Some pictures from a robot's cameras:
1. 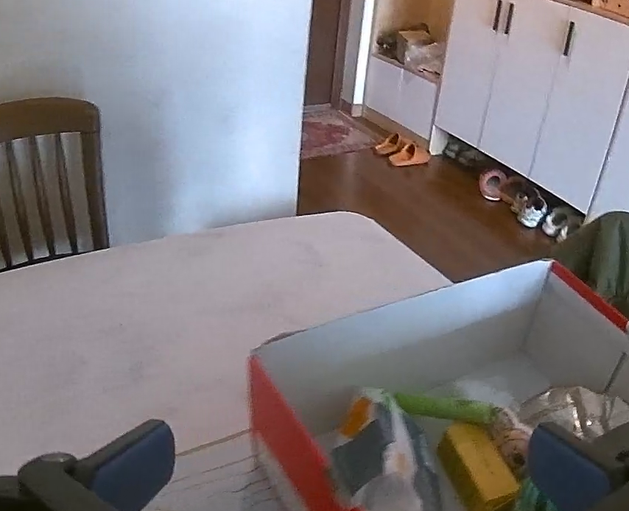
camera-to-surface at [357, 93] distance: 123.9 in.
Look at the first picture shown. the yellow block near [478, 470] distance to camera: 13.6 in.
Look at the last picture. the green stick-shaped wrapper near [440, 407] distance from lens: 15.6 in.
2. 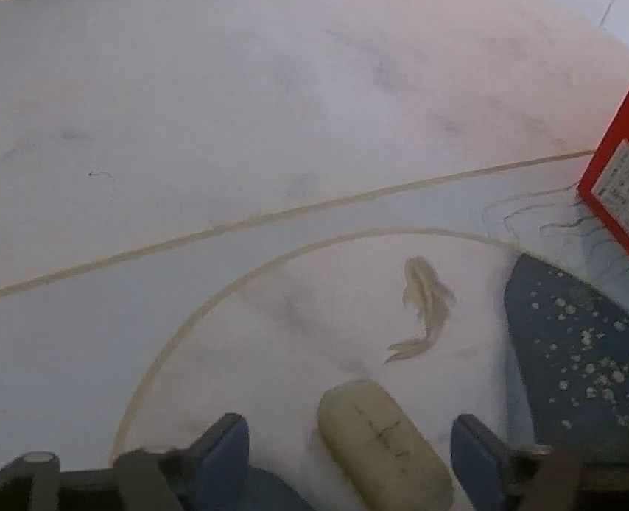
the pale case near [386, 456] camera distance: 6.0 in.
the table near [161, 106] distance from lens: 10.8 in.
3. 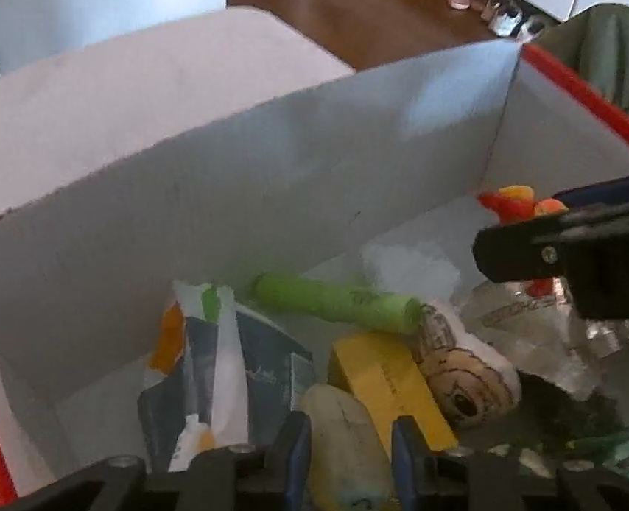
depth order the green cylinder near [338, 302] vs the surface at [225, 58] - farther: The surface at [225, 58].
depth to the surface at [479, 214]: 12.3 in.
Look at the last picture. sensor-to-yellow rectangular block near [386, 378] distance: 8.4 in.
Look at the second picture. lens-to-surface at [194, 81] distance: 11.6 in.
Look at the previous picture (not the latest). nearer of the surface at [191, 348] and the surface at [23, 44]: The surface at [191, 348].
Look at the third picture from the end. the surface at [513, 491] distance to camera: 13.0 in.
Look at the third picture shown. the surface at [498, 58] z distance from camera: 9.7 in.
